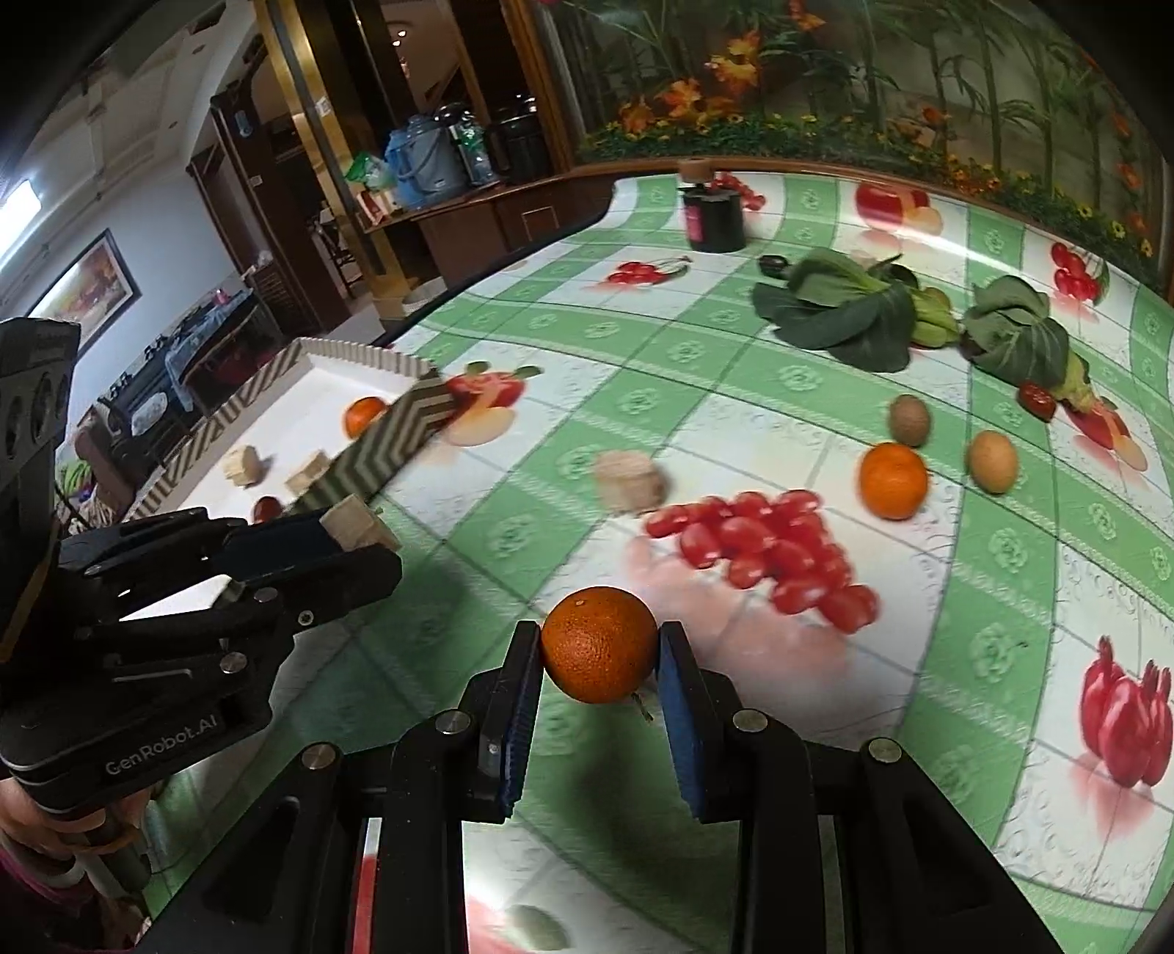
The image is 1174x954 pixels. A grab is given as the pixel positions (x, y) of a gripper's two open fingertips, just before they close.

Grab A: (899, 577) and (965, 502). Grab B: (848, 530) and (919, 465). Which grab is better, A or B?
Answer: B

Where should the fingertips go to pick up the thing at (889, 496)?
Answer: [[831, 467], [943, 520]]

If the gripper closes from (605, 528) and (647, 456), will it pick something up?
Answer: Yes

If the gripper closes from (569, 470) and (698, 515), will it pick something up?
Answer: Yes

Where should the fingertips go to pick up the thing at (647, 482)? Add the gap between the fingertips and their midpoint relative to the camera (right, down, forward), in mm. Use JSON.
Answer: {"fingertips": [[576, 503], [685, 478]], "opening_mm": 46, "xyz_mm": [16, -13, 186]}

